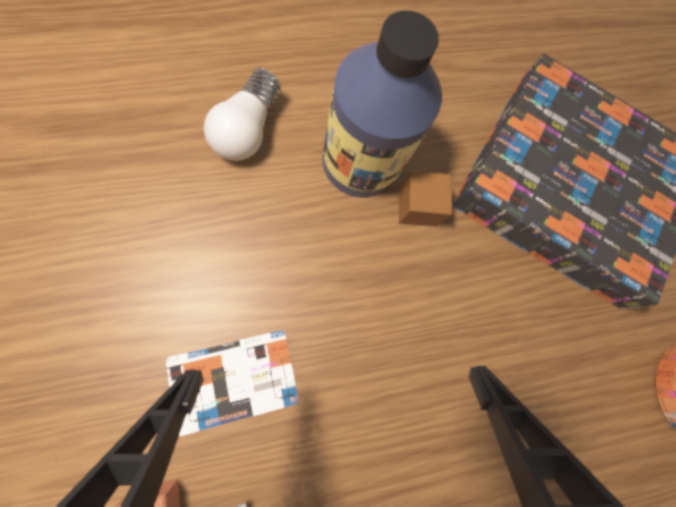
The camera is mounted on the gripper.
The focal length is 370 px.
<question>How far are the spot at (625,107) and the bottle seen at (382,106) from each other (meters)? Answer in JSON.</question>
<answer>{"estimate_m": 0.26}</answer>
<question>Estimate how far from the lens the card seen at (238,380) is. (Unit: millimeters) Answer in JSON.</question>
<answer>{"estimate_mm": 269}</answer>
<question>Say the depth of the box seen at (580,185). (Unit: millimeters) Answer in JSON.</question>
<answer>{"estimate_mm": 300}</answer>
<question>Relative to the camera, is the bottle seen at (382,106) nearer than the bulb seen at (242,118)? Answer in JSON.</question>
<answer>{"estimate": true}</answer>
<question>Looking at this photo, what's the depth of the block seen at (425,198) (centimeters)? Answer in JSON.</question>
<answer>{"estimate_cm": 28}</answer>
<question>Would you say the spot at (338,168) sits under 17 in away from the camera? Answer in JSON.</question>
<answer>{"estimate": true}</answer>
